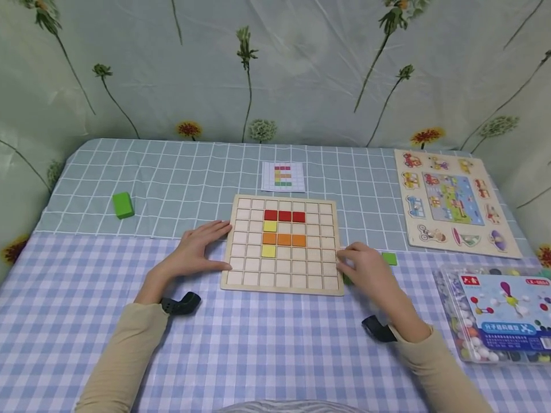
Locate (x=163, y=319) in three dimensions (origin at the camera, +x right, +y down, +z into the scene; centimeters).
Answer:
(-17.0, 19.1, 40.6)

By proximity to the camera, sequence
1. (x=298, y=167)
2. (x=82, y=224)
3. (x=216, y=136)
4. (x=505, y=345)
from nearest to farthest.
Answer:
1. (x=505, y=345)
2. (x=82, y=224)
3. (x=298, y=167)
4. (x=216, y=136)

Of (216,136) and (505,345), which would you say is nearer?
(505,345)

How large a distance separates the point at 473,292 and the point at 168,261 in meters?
0.52

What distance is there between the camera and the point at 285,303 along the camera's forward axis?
474 millimetres

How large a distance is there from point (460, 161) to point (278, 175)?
0.46 m

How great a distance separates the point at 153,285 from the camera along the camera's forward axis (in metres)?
0.41

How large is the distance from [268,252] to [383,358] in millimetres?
266

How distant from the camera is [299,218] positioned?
0.56m

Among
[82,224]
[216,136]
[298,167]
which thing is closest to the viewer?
[82,224]

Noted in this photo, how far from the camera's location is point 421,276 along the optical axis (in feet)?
1.69

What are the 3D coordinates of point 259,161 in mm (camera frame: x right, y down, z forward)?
(-38, -122, 650)

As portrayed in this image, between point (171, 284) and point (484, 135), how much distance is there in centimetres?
86.1

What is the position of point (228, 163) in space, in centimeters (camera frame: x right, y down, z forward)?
(-11.2, -11.5, 64.0)

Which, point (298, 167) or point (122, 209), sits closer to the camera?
point (122, 209)

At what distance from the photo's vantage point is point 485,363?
16.88 inches

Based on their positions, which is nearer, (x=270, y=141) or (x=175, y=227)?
(x=175, y=227)

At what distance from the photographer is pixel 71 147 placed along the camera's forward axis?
25.18 inches

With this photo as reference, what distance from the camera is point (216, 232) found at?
0.51 metres

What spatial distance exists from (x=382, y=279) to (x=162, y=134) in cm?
64.0

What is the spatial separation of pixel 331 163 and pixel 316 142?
111 mm

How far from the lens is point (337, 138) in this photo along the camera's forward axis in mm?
729

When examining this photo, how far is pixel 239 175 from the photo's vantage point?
624mm
